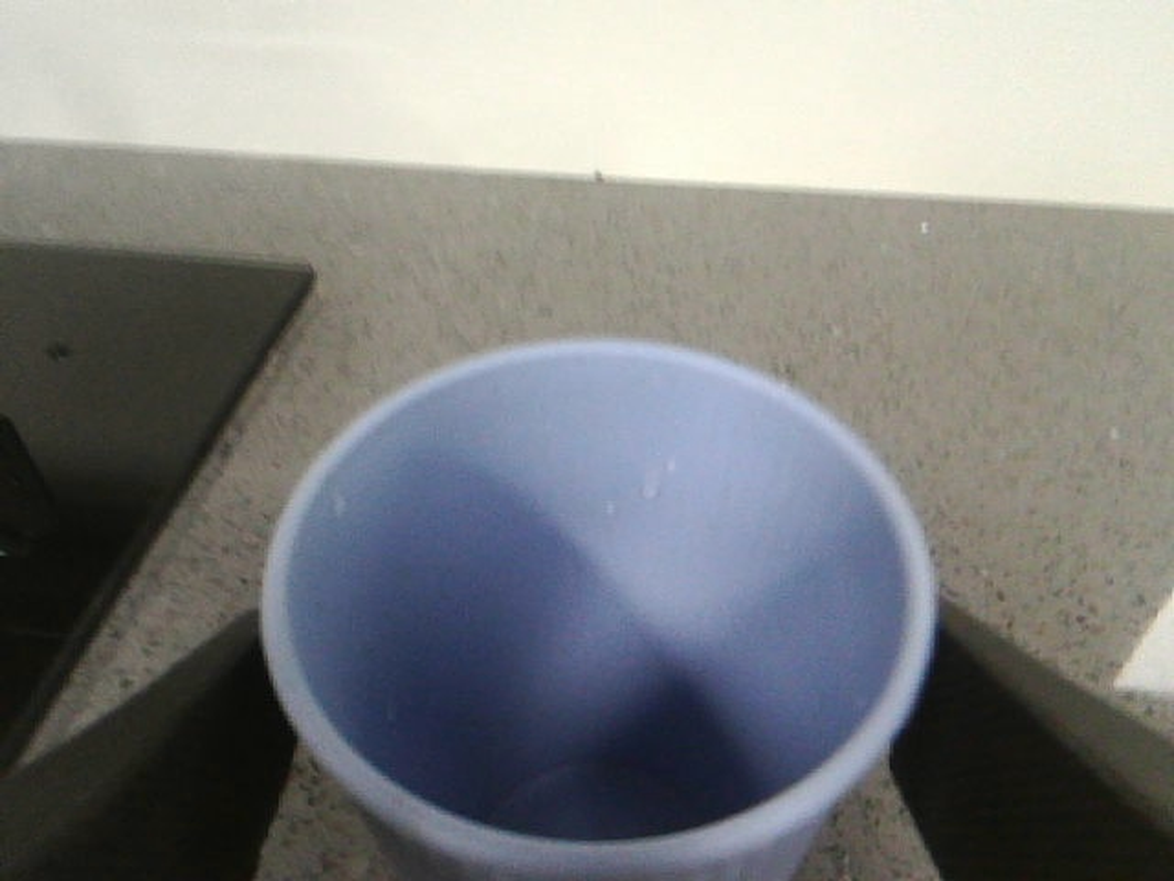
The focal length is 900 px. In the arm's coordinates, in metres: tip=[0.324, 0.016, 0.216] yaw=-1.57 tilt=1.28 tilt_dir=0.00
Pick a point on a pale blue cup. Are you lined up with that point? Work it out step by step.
Pale blue cup: at (597, 606)
Spot straight below the gripper: below the image
Offset right in the image: about 0.000 m
Offset up in the image: about 0.025 m
Image right, in the arm's axes = (cos(yaw), sin(yaw)) = (cos(-1.57), sin(-1.57)) = (0.001, -1.000)
Image up, in the arm's axes = (-sin(yaw), cos(yaw)) = (1.000, 0.001)
Move = offset right * image right + offset up * image up = 0.000 * (0.001, -1.000) + 0.025 * (1.000, 0.001) = (0.025, 0.000) m
New position = tip + move = (0.324, 0.016) + (0.025, 0.000) = (0.349, 0.016) m
Distance to move = sqrt(0.025^2 + 0.000^2) = 0.025 m
Lined up (within 0.02 m)? 0.025 >= 0.02, so no
